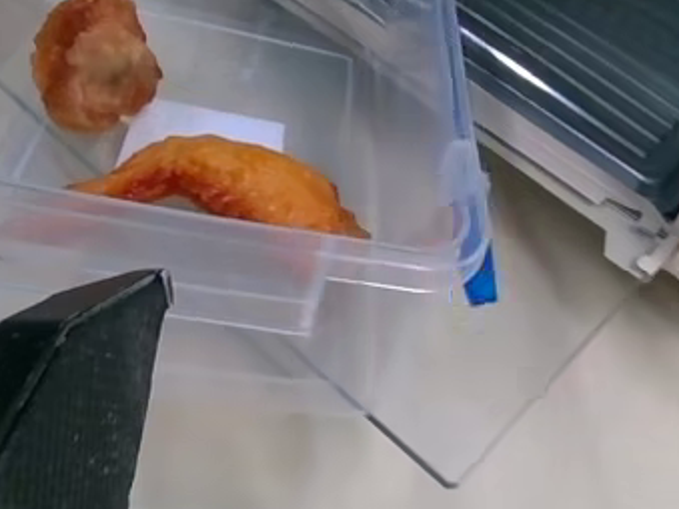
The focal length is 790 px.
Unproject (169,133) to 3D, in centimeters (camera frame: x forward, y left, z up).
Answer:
(31.5, 6.6, 4.8)

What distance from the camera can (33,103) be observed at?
12.69 inches

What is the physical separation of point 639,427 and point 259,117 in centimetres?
19.3

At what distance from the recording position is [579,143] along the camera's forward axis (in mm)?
314

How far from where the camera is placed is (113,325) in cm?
8.6

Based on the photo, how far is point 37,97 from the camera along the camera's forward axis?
327mm

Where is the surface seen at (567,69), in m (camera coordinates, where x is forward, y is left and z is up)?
(0.357, -0.106, 0.086)

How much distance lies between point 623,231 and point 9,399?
26.6cm

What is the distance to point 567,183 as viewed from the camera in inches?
12.21

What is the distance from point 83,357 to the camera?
0.259 feet

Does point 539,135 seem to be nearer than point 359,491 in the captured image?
No

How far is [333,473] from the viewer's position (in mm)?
236

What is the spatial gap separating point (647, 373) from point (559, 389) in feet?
0.130

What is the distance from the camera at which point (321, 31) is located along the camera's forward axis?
36.0cm

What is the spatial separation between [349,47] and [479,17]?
7.5cm

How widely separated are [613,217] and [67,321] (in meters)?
0.258

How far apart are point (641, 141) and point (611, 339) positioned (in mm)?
92

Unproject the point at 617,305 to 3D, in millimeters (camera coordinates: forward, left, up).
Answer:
(309, -112, -20)

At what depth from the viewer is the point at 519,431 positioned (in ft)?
0.847
